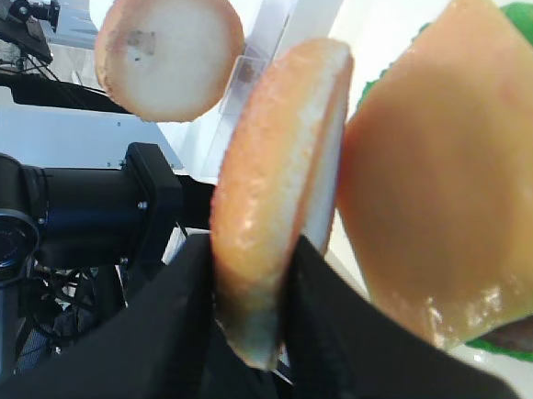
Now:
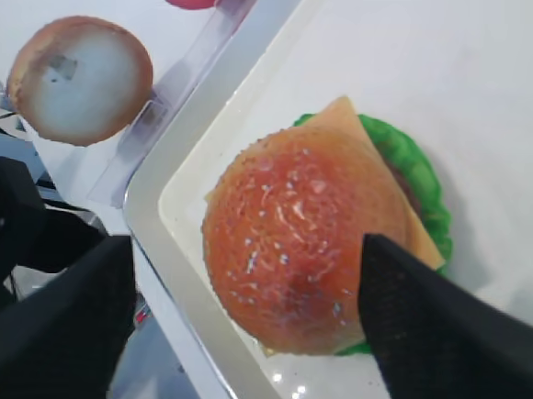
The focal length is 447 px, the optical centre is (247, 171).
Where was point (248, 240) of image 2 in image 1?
moved
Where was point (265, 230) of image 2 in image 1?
moved
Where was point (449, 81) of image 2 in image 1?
out of view
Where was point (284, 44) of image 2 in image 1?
out of view
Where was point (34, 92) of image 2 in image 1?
[121, 76]
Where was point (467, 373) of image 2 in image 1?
on the gripper
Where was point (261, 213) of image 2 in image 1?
moved
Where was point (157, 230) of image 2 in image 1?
hidden
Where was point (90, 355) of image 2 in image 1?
on the gripper
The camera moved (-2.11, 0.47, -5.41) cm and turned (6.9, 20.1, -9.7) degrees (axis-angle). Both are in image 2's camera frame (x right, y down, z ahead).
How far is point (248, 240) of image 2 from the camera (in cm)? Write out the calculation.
Same point in image 1: it moved, so can't triangulate
Depth by eye ≈ 15.7 cm
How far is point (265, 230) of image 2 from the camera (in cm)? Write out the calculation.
Same point in image 1: it moved, so can't triangulate
Depth by eye ≈ 15.5 cm
